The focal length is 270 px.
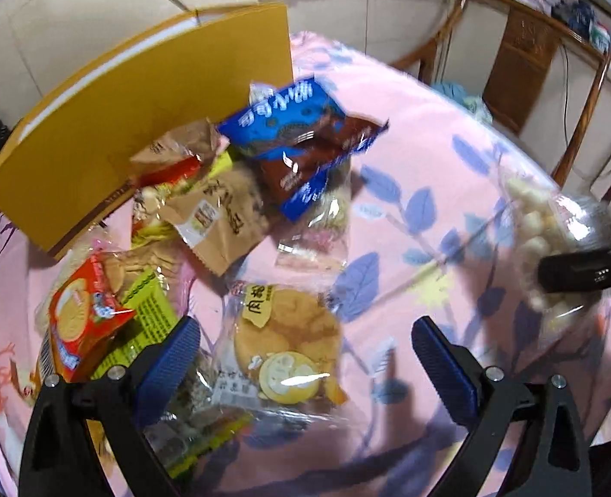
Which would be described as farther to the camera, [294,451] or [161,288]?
[161,288]

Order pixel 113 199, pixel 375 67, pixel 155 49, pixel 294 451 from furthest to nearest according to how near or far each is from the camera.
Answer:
1. pixel 375 67
2. pixel 113 199
3. pixel 155 49
4. pixel 294 451

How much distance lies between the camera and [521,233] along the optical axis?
0.10 m

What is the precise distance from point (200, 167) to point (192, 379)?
0.501 feet

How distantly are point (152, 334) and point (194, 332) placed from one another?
0.116 ft

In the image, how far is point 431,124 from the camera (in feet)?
0.79

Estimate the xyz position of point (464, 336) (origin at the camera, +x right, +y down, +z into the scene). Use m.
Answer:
(0.099, 0.056, 0.138)

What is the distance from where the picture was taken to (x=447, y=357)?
7.8 centimetres

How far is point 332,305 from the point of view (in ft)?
0.51

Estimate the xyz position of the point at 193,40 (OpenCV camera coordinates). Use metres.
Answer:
(-0.090, -0.166, 0.150)

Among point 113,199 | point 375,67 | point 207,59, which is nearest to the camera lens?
point 207,59

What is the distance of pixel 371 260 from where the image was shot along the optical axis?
16.9cm

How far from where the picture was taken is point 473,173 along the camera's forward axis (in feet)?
0.67

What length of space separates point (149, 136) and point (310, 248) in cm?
16.9

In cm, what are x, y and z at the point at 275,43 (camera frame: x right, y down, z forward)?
(-2.9, -19.9, 20.1)

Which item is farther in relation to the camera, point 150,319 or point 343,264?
point 343,264

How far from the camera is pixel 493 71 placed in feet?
1.84

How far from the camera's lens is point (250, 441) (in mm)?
117

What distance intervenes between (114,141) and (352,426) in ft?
0.87

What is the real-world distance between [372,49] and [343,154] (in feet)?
2.39

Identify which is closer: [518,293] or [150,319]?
[150,319]

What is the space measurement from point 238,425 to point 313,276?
0.325 ft

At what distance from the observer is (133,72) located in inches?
5.35
